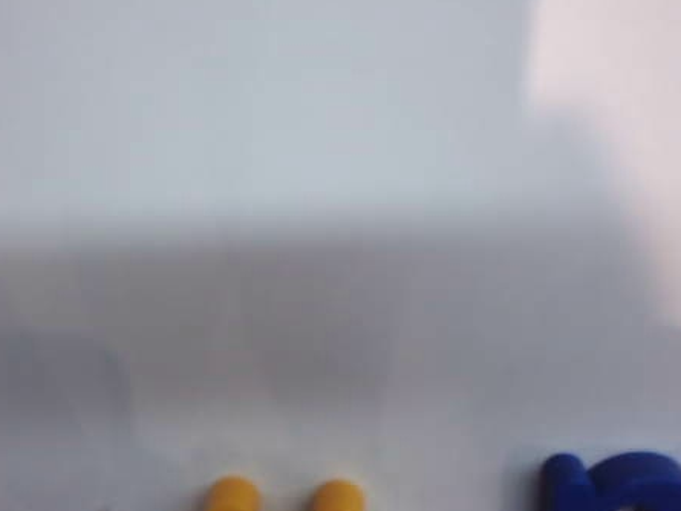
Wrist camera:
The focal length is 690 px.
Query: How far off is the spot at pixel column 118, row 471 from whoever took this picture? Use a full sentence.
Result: The estimated depth of the spot at pixel column 118, row 471 from the camera is 94 mm.
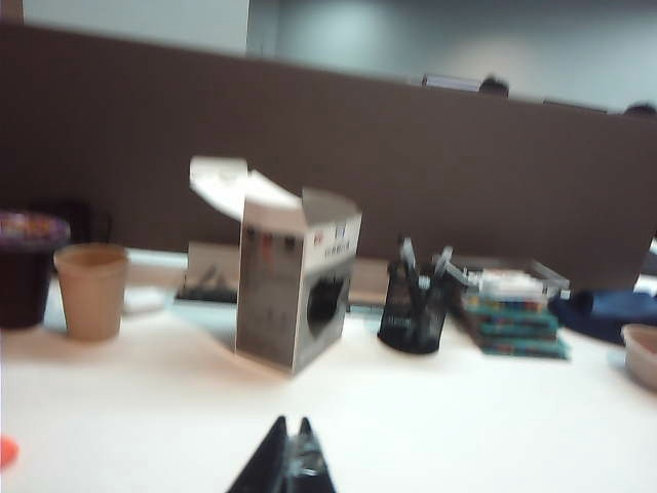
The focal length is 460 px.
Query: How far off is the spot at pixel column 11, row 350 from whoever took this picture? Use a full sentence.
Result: The estimated depth of the spot at pixel column 11, row 350 from the camera is 481 mm.
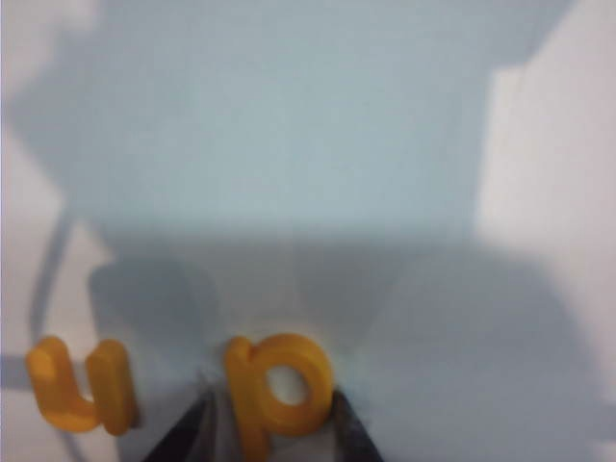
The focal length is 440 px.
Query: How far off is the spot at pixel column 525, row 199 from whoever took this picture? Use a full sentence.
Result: The estimated depth of the spot at pixel column 525, row 199 from the camera is 80 mm.
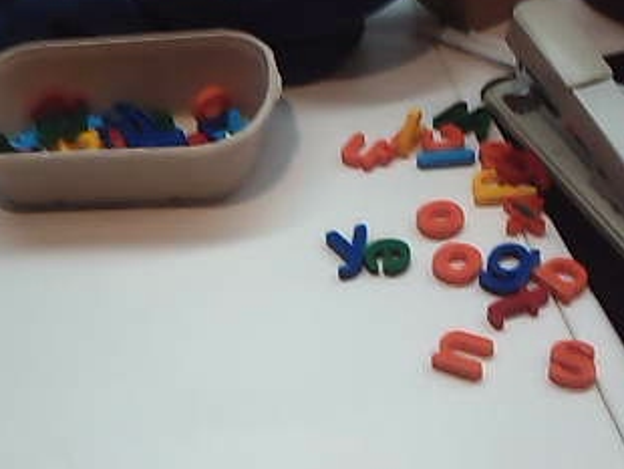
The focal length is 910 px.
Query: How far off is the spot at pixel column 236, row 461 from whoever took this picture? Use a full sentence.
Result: The estimated depth of the spot at pixel column 236, row 461 from the camera is 392 mm.
